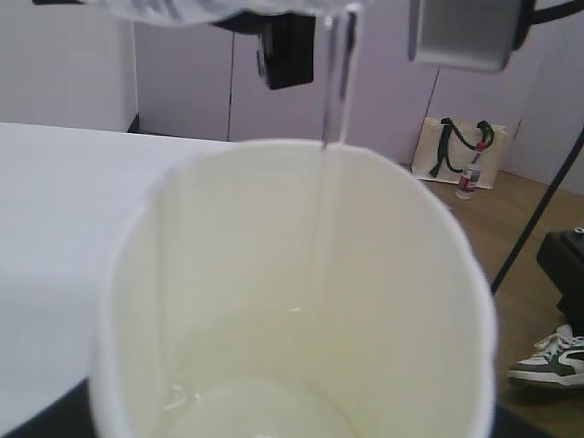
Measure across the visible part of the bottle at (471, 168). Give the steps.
Actual span ≈ 25.4 cm
Endpoints: (462, 198), (481, 142)
Apparent span = √((481 - 462)² + (198 - 142)²) = 59 px
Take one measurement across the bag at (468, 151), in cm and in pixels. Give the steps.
Actual span ≈ 35.3 cm
Endpoints: (417, 145), (500, 156)
Apparent span = √((500 - 417)² + (156 - 145)²) = 84 px
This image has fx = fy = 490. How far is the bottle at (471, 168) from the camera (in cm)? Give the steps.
Depth = focal length · actual span / apparent span = 490 · 25.4 / 59 = 210.9 cm
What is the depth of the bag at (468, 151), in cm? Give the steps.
Depth = focal length · actual span / apparent span = 490 · 35.3 / 84 = 205.9 cm
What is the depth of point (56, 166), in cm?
40.5
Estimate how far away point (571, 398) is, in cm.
116.8
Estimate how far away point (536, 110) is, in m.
2.130
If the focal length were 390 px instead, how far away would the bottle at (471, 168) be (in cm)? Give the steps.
Depth = focal length · actual span / apparent span = 390 · 25.4 / 59 = 167.9 cm
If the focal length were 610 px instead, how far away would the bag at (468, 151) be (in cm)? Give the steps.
Depth = focal length · actual span / apparent span = 610 · 35.3 / 84 = 256.3 cm
